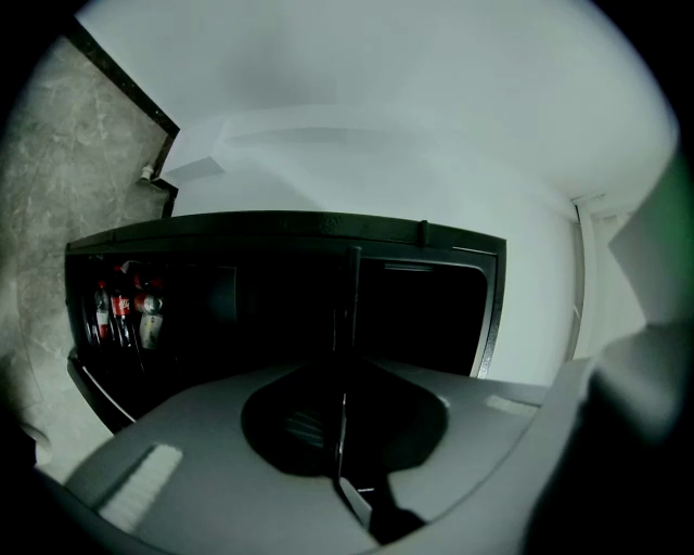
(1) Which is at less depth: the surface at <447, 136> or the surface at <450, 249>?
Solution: the surface at <450, 249>
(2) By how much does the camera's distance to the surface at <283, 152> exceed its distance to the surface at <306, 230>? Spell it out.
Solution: three hundred seventy-five millimetres
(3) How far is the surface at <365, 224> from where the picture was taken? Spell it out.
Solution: one hundred twenty-two millimetres
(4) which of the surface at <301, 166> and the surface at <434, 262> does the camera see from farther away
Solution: the surface at <301, 166>
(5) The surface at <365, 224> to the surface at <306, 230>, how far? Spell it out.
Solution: forty-eight millimetres
